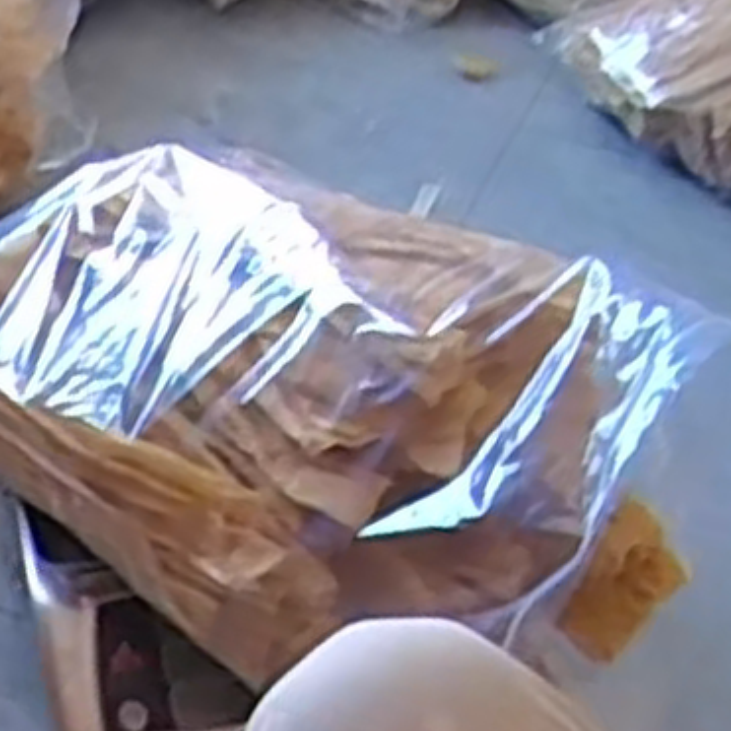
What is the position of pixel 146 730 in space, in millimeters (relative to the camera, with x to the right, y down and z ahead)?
(-138, 229, 936)

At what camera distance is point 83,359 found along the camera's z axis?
0.875 metres

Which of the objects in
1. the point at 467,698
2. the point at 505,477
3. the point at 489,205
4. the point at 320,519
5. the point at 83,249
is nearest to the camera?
the point at 467,698

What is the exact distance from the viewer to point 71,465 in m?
0.864

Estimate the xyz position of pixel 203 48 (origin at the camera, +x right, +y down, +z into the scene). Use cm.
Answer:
(-17.3, -33.7, 160.1)

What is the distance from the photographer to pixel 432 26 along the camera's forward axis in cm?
164.3

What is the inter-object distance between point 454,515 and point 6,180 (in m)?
0.702

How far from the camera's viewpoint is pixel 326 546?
0.815m

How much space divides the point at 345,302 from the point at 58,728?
36.5 cm

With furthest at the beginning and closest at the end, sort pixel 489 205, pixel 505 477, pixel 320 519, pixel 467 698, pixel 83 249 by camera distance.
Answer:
pixel 489 205 → pixel 83 249 → pixel 320 519 → pixel 505 477 → pixel 467 698

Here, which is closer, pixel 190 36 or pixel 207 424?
pixel 207 424

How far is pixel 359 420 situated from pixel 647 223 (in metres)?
0.719

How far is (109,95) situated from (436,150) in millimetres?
350

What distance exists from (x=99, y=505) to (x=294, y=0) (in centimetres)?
93.6

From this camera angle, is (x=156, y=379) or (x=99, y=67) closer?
(x=156, y=379)

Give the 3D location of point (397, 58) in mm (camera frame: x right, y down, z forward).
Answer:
(33, -330, 1625)

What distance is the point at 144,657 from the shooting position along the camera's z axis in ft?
3.106

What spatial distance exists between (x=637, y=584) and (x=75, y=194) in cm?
42.4

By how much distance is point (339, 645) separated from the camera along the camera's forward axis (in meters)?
0.538

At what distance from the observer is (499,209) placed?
1.458 m

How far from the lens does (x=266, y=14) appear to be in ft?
5.362

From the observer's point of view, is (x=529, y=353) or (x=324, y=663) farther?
(x=529, y=353)

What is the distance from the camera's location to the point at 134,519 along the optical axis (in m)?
0.839
